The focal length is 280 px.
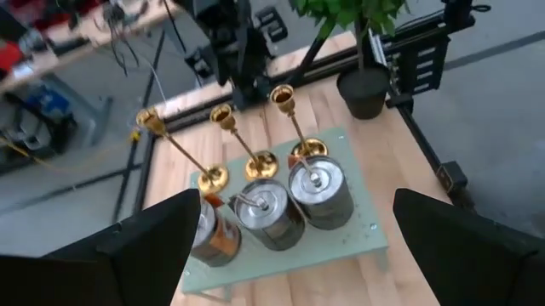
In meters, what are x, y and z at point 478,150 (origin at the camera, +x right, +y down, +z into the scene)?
(1.047, -0.028, 1.404)

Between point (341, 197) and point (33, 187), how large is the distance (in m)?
3.108

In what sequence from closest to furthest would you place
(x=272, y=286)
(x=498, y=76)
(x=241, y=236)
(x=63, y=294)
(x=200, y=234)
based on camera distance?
(x=63, y=294) → (x=200, y=234) → (x=241, y=236) → (x=272, y=286) → (x=498, y=76)

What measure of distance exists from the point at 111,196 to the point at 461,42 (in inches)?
107.92

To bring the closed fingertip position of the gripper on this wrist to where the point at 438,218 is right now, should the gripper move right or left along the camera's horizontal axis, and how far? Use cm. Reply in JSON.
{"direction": "right", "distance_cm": 3.9}

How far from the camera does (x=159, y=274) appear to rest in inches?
3.03

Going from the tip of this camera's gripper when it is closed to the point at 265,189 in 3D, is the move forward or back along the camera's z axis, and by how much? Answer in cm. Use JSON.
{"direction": "forward", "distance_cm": 27.5}

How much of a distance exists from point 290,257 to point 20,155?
11.188 ft

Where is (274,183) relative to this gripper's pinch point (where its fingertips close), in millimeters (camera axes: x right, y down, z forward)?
(-10, 20, 279)

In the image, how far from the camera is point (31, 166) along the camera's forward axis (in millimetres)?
2679

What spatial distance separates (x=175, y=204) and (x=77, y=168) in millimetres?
2891

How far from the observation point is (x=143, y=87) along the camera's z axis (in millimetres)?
2846

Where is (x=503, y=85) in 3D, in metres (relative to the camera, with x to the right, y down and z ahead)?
(1.311, -0.401, 1.560)

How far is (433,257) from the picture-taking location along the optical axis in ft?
0.280

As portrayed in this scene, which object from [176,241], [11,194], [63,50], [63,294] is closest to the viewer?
[63,294]

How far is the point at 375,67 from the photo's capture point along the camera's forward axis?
2.167ft

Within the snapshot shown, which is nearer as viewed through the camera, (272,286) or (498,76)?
(272,286)

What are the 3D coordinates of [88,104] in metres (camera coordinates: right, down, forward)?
(-1.886, -0.519, 2.757)

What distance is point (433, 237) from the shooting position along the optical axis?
85 millimetres

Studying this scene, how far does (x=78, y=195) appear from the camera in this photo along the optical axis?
2.211 metres

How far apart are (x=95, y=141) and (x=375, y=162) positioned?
8.954ft

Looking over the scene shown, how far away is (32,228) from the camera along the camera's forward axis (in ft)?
7.084

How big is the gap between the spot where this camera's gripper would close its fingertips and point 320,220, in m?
0.289

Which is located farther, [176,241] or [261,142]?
[261,142]

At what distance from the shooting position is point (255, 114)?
832 millimetres

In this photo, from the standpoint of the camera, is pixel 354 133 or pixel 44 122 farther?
pixel 44 122

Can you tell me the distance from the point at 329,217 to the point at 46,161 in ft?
10.661
